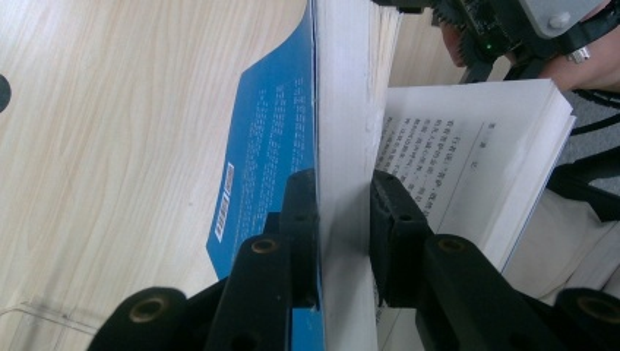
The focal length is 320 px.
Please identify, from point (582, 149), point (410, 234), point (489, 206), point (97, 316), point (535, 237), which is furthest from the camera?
point (582, 149)

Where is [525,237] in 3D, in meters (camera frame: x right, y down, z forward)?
(0.279, 0.080, 0.408)

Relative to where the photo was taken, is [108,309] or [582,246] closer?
[108,309]

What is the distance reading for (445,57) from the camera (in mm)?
343

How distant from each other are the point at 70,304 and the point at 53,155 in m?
0.154

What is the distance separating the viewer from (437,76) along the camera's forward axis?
34.2cm

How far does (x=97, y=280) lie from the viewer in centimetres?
32.1

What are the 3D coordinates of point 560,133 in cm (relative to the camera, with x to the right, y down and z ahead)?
(9.3, -1.6, 11.7)

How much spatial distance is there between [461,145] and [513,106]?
0.024 meters

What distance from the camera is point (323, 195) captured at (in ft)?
0.295

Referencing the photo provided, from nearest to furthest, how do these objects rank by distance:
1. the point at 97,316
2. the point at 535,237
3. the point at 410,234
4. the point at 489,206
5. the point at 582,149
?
the point at 410,234 < the point at 489,206 < the point at 97,316 < the point at 535,237 < the point at 582,149

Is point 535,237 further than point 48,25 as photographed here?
Yes

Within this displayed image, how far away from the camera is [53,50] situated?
1.085 feet

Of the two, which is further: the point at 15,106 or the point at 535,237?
the point at 535,237

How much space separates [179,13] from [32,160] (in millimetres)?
215

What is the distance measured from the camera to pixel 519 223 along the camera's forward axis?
0.406 ft

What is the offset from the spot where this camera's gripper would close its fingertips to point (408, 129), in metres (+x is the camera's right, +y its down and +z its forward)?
(0.040, -0.031, 0.048)

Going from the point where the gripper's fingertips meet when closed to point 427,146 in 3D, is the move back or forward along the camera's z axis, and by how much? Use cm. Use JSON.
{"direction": "forward", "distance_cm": 3.6}

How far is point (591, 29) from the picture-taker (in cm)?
12.7

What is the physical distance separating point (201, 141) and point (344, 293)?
0.902ft

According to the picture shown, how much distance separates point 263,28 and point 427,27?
17.8cm

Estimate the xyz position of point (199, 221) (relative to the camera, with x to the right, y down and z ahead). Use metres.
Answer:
(-0.114, 0.047, 0.326)

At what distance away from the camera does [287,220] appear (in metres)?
0.081

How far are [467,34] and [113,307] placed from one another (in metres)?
0.386

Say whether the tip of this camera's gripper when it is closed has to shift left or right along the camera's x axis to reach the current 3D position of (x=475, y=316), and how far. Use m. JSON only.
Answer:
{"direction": "right", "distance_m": 0.017}

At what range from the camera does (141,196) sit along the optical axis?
326 mm

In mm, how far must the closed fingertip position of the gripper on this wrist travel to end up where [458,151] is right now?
61
